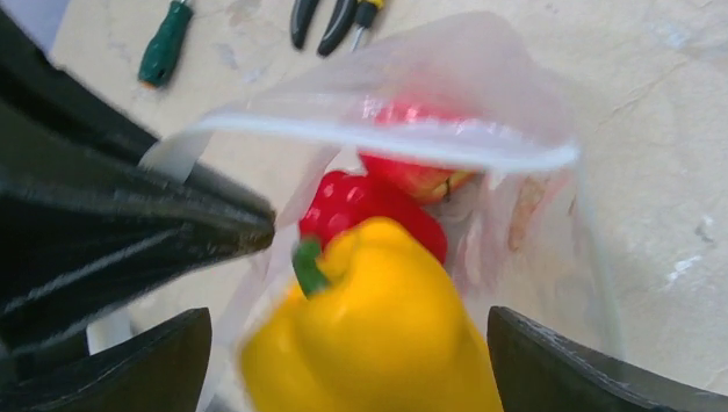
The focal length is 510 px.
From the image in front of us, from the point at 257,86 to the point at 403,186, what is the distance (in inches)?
7.99

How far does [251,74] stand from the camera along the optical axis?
0.432 meters

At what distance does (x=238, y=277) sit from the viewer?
1.352 feet

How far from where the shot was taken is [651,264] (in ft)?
0.916

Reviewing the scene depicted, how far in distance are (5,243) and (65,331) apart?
1.21 inches

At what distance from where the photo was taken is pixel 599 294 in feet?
0.947

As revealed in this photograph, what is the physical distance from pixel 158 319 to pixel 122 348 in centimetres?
37.7

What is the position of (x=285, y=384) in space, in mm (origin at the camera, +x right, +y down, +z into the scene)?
(-22, 50, 141)

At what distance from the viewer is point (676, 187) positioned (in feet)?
0.912

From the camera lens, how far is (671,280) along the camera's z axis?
27.4 centimetres

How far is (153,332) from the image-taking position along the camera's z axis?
114 millimetres

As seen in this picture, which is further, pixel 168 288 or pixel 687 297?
pixel 168 288

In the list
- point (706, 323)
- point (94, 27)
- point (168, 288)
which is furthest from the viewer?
point (94, 27)

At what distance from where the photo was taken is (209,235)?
0.475 feet

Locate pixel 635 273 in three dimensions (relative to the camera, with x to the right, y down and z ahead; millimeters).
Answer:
(150, 37, 282)

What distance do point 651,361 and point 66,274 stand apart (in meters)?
0.280

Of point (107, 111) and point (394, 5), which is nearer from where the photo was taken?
point (107, 111)

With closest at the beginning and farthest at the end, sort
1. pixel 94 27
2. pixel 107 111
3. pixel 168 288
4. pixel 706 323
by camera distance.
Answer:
pixel 107 111, pixel 706 323, pixel 168 288, pixel 94 27

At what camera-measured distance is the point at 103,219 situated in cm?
12.2

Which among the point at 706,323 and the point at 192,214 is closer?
the point at 192,214

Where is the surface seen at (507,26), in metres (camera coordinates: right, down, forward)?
(0.095, -0.119, 0.333)

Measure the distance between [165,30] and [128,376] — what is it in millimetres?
443

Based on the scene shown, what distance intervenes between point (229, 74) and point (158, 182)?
1.138 feet
